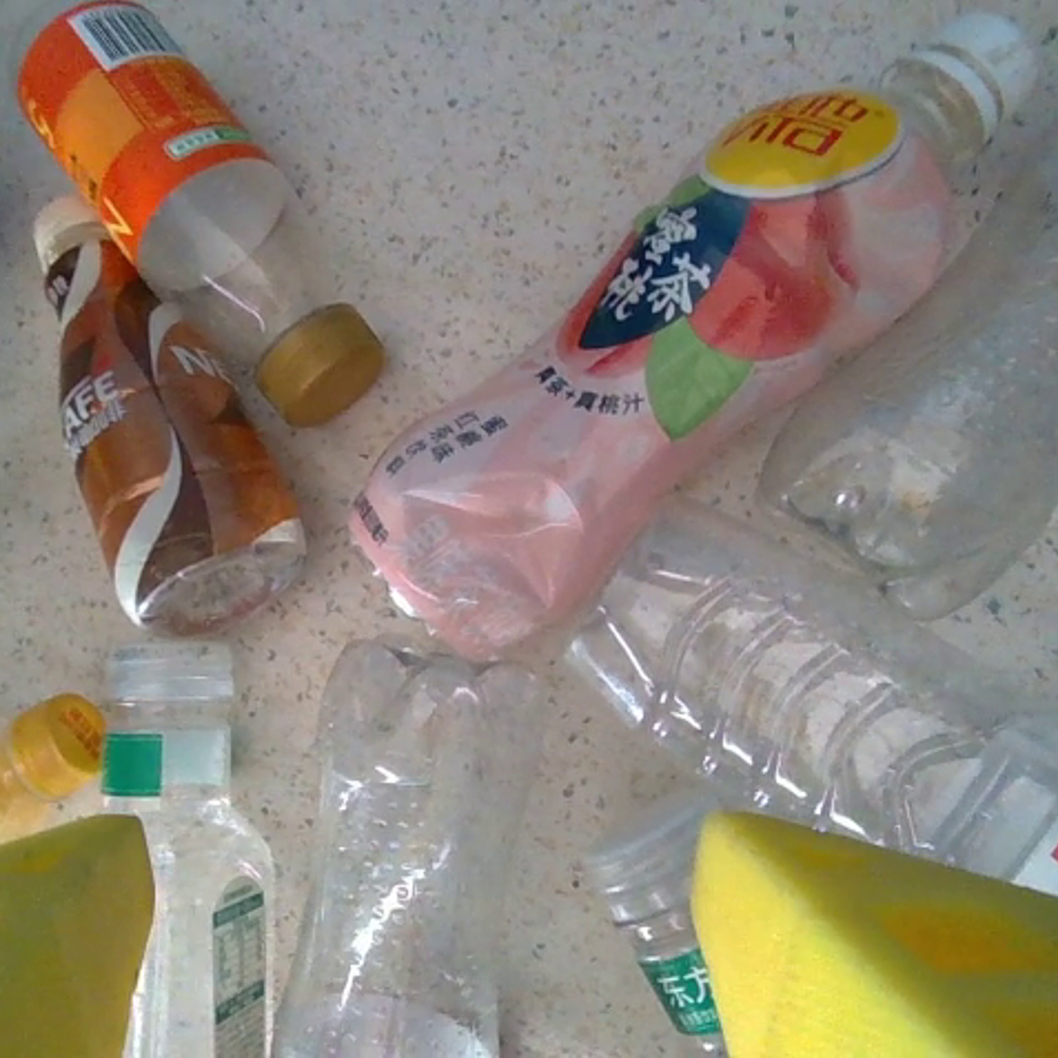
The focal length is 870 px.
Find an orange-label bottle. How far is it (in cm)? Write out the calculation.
Location: (129, 116)
Edges: (62, 163), (191, 65)
Apparent span = sqrt((191 - 62)^2 + (163 - 65)^2) = 162 px
Actual span ≈ 5.3 cm
Depth = focal length * actual span / apparent span = 870 * 5.3 / 162 = 28.5 cm
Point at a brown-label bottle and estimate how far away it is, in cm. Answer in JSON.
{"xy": [178, 480], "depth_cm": 25.1}
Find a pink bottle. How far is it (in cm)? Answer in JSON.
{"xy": [806, 227], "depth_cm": 20.2}
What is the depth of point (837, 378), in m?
0.225
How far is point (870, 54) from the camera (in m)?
0.262
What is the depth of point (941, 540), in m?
0.202
